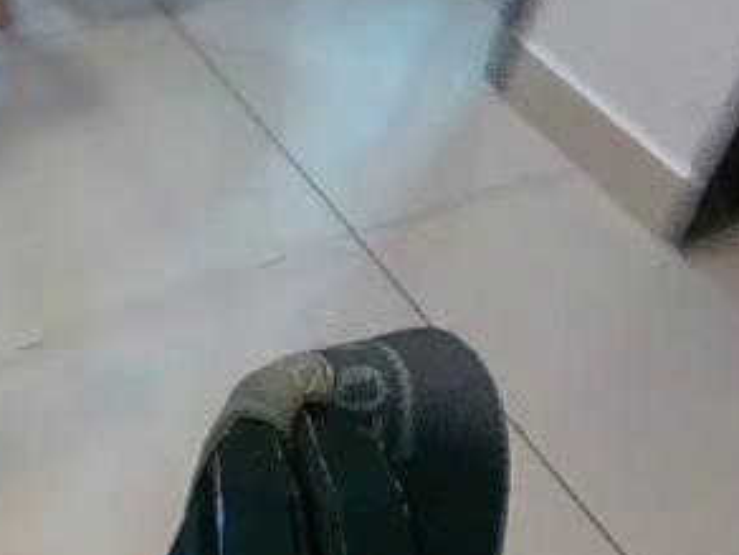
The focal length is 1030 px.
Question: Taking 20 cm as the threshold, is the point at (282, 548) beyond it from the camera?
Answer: no

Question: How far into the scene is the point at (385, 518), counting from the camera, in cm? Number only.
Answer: 8.2

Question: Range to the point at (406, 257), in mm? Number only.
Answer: 1247

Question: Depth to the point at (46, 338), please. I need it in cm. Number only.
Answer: 106.9

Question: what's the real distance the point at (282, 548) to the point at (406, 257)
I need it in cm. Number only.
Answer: 116.9

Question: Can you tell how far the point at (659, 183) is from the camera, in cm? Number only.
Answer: 131.3

